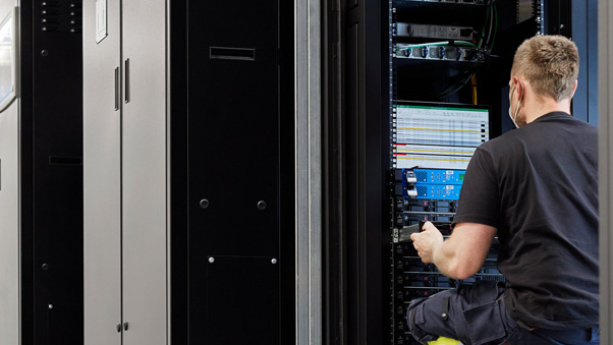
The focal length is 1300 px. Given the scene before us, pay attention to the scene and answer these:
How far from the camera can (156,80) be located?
4604 millimetres

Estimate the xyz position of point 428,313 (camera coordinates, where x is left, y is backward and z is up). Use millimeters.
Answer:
(-376, -3995, -437)

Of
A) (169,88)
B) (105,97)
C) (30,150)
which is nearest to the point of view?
(169,88)

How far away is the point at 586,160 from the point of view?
12.7ft

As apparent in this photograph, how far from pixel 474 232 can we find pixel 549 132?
0.38 metres

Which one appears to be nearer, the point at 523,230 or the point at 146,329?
the point at 523,230

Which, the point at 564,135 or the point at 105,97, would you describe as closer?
the point at 564,135

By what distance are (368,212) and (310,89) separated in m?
0.49

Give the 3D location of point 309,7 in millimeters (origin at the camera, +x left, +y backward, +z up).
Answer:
(-9, -4536, 573)

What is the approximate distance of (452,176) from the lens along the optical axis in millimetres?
4527

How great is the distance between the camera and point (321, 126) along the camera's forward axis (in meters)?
4.52

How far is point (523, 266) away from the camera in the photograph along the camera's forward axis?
3792 millimetres

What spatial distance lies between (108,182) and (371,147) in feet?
4.43

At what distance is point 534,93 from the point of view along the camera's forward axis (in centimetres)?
400

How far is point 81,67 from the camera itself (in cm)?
668

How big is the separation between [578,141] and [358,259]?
0.88m

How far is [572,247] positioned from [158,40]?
5.56 ft

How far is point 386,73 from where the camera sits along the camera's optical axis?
4415mm

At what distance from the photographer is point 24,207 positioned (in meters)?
6.66

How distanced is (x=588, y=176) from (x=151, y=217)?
161 centimetres

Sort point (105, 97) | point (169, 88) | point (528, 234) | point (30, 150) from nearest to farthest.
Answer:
point (528, 234) < point (169, 88) < point (105, 97) < point (30, 150)

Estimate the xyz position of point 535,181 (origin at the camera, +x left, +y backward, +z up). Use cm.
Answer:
(-67, -379, -3)

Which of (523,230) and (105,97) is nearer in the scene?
(523,230)
